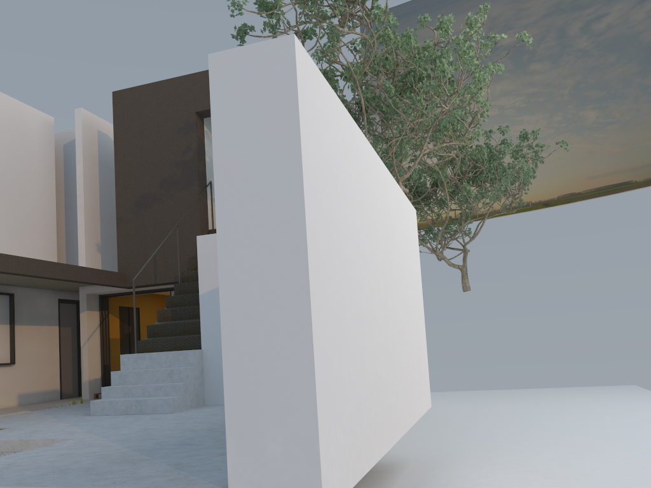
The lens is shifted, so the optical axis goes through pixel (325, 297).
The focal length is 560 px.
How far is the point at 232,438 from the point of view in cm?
277

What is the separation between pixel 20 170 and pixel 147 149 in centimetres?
256

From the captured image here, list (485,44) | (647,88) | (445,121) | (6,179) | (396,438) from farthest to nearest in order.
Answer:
1. (647,88)
2. (6,179)
3. (445,121)
4. (485,44)
5. (396,438)

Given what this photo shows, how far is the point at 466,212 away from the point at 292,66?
13.6m

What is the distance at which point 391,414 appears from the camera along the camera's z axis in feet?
14.1

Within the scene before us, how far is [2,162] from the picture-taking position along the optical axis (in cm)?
1031

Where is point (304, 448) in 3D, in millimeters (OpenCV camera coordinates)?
(-98, 719, 2657)

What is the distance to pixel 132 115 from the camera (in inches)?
414

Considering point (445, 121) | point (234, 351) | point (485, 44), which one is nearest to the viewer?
point (234, 351)

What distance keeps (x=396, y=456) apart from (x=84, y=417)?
3858 mm

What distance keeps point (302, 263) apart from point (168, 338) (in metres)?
5.47

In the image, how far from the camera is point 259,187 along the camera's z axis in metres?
2.81

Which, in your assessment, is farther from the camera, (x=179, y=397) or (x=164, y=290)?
(x=164, y=290)

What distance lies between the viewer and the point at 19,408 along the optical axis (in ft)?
31.6

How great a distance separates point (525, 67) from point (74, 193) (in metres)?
15.1

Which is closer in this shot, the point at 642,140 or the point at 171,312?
the point at 171,312

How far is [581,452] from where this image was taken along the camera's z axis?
6.60m

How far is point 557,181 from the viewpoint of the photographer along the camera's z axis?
1834 centimetres

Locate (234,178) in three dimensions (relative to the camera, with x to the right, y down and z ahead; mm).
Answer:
(-462, -605, 2859)

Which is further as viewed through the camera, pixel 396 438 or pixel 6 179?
pixel 6 179

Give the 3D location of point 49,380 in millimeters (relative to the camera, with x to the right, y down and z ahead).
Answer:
(-5379, 1622, 10930)

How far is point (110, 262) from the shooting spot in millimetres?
11704

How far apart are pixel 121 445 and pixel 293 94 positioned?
3060mm
